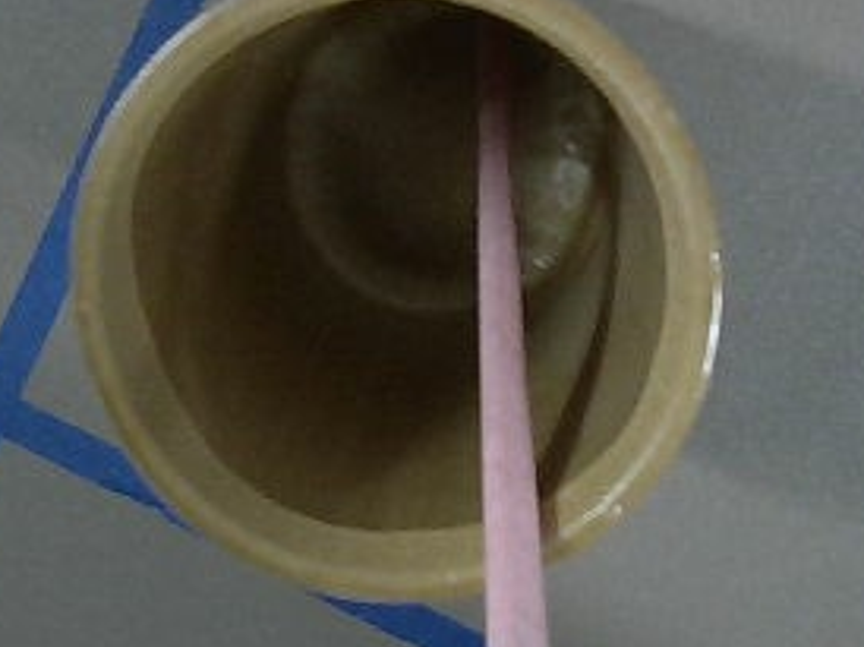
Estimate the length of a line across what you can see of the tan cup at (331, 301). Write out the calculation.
Real size ≈ 8.0 cm
Edges: (105, 397), (693, 150)
Size in pixels = √((693 − 105)² + (397 − 150)²) = 638 px
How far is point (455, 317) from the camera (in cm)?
28.2
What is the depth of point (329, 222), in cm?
28.1
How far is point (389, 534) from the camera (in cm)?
19.6
